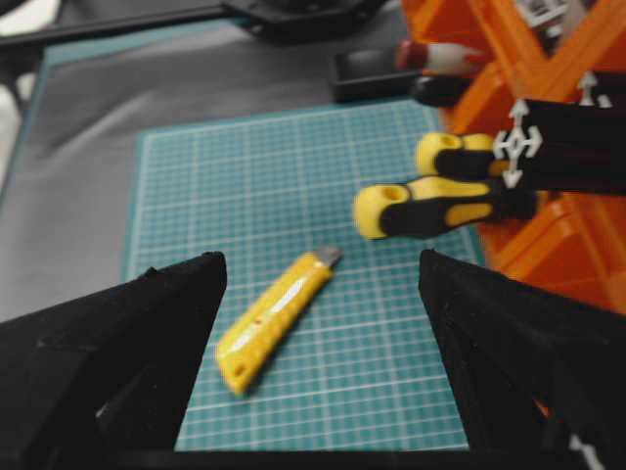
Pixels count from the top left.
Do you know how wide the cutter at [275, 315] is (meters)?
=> 0.034m.
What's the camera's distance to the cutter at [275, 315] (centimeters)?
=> 45.9cm.
